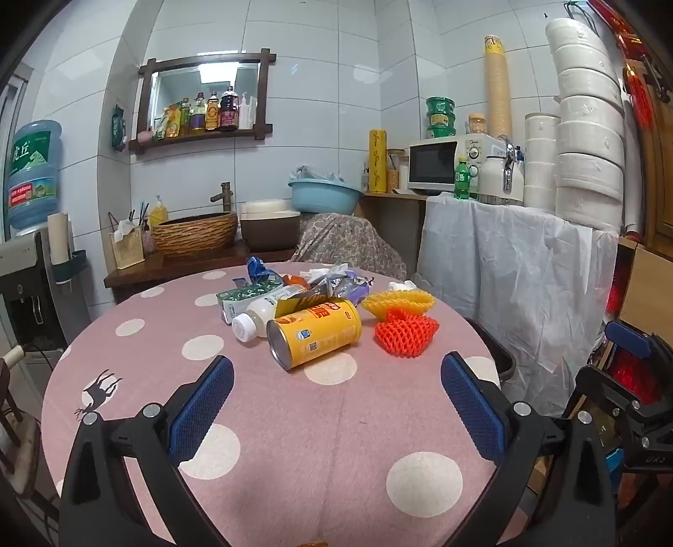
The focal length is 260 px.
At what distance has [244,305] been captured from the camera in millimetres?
422

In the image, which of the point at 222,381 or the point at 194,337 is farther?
the point at 194,337

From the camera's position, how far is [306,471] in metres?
0.18

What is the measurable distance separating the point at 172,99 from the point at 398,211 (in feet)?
4.76

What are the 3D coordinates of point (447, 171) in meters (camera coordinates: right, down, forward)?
(0.457, -0.459, 0.937)

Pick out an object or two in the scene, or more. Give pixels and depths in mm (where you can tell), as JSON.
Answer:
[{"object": "yellow can", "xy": [313, 338], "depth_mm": 307}, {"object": "orange foam net", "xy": [406, 334]}, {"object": "round pink polka-dot table", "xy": [294, 428], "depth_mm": 227}, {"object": "blue bowl", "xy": [324, 195], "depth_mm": 1041}, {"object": "yellow foam net", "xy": [400, 301]}, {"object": "water dispenser", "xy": [31, 177]}]

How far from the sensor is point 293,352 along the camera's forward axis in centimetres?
29.1

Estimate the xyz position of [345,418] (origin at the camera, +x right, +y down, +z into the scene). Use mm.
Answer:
(8, 142, 243)

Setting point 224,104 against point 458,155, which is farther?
point 224,104

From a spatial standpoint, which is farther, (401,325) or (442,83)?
(442,83)

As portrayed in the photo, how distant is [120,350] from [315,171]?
3.240ft

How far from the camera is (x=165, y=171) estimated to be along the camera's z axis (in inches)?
40.18

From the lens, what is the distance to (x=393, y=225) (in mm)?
1501

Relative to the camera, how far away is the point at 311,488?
164 mm

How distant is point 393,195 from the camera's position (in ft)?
3.80

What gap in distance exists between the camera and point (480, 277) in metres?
0.76

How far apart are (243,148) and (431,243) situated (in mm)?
1041

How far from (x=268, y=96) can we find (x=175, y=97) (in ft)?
1.72
